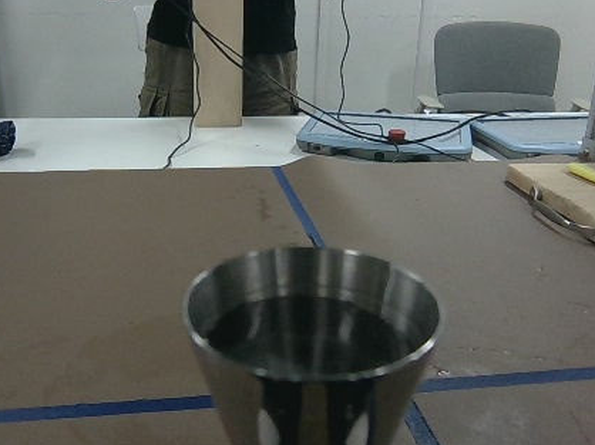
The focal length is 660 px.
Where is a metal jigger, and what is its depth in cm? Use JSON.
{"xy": [315, 340], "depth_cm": 20.6}
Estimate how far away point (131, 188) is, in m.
0.648
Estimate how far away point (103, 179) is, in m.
0.675
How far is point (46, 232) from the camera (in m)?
0.541
